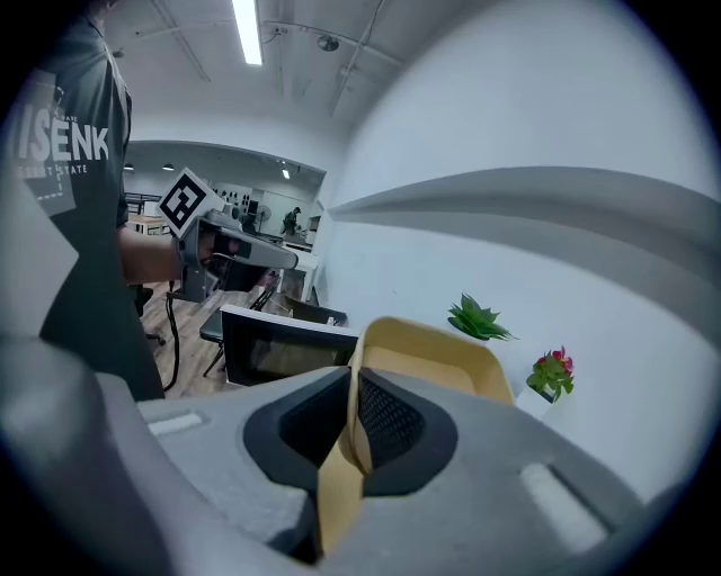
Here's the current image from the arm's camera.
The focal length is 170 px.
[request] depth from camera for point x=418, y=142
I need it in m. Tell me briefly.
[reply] From where the picture was taken, point x=418, y=142 is about 0.616 meters away.
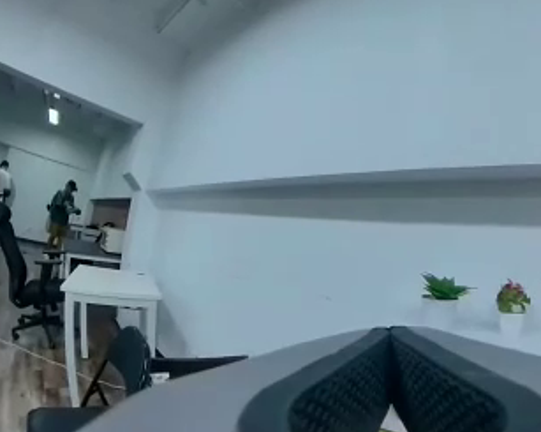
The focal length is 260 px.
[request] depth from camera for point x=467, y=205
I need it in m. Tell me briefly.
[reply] From where the picture was taken, point x=467, y=205 is about 0.704 meters away.
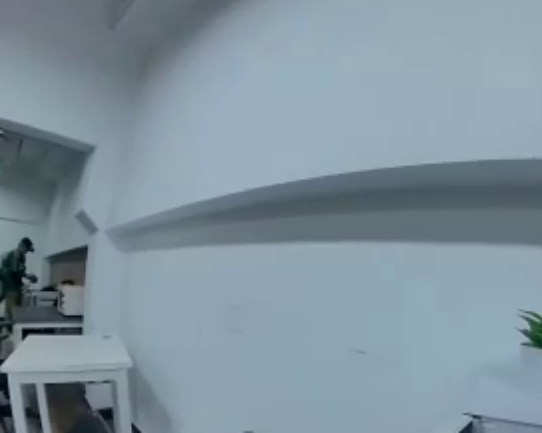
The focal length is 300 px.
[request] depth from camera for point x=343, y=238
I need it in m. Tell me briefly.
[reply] From where the picture was taken, point x=343, y=238 is about 0.944 meters away.
